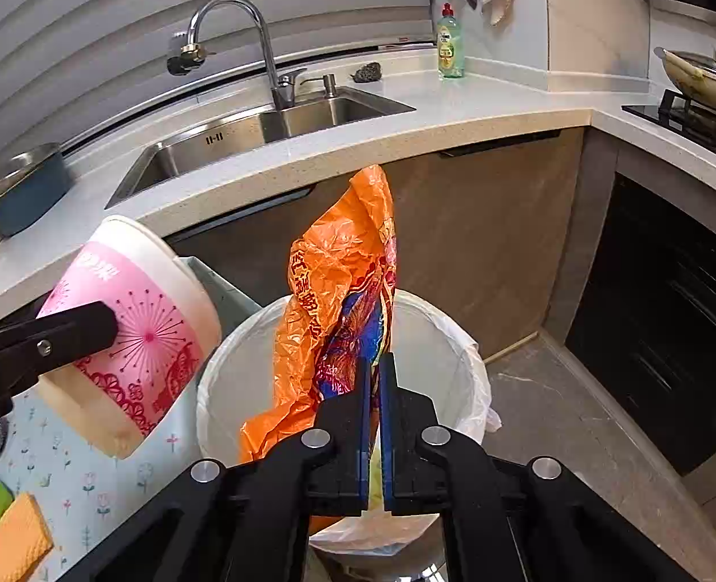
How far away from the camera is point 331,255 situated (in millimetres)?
163

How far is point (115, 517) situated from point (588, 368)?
112.3cm

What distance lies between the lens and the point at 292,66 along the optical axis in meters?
0.860

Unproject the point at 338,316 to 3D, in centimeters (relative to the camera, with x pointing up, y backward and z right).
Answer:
(-1.1, -15.4, -0.8)

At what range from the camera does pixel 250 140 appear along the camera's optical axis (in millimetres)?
836

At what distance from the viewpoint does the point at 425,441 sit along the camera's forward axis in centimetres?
7.7

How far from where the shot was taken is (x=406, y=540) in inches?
9.23

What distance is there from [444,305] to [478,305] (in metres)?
0.111

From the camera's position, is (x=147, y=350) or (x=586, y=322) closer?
(x=147, y=350)

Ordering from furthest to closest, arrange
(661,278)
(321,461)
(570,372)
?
(570,372) → (661,278) → (321,461)

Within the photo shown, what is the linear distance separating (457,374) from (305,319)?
0.193 meters

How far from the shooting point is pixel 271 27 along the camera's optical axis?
77.2cm

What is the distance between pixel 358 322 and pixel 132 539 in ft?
0.372

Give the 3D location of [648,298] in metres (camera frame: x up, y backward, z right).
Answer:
(-0.022, -0.604, 0.653)

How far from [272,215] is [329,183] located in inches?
3.72

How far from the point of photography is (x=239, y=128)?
31.97 inches

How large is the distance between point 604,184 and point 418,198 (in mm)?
456

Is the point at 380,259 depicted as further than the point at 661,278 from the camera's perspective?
No

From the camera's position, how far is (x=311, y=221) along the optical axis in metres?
0.525

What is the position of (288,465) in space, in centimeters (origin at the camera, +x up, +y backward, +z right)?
(-3.8, -7.1, -1.6)

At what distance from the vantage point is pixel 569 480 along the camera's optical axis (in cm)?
5.9

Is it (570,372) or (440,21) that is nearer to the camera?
(440,21)

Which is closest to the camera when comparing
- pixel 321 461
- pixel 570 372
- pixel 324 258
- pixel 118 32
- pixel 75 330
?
pixel 321 461
